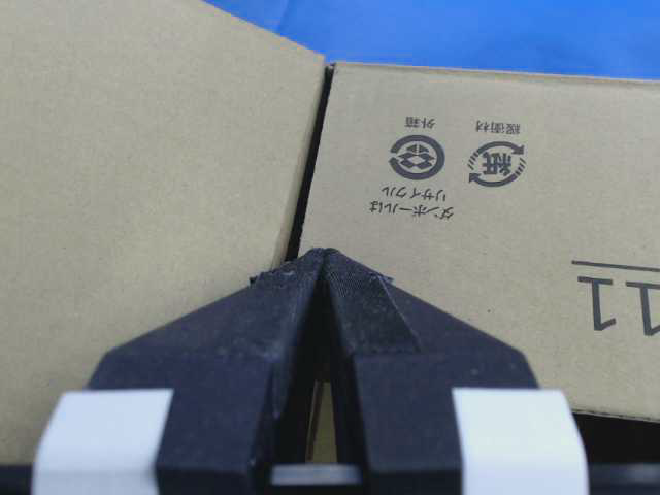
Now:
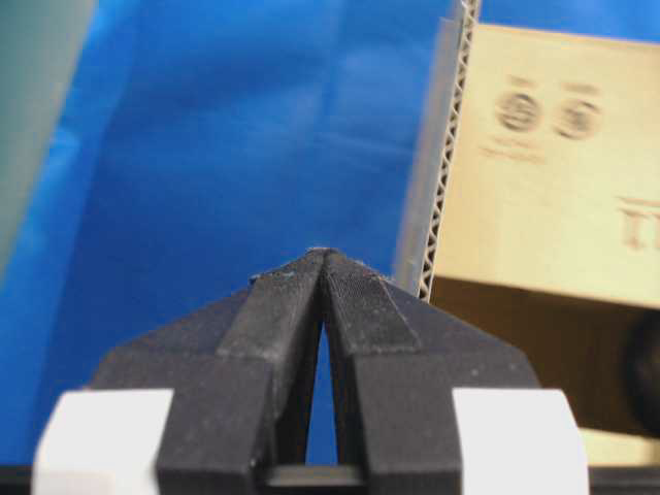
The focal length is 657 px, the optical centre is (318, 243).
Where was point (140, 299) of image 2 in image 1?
out of view
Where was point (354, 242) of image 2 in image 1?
hidden
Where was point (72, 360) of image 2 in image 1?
out of view
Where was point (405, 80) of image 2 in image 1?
hidden
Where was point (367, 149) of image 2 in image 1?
hidden
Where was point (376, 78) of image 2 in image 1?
hidden
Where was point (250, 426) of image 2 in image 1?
on the gripper
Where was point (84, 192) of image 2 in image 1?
out of view
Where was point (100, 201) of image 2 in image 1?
out of view
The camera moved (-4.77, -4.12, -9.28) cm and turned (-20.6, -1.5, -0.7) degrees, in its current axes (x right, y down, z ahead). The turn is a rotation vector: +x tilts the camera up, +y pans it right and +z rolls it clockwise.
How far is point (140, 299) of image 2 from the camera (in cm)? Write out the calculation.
Same point in image 1: out of view, so can't triangulate
Depth ≈ 34.7 cm
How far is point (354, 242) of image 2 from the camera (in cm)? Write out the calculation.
Same point in image 1: hidden, so can't triangulate
Depth ≈ 34.4 cm
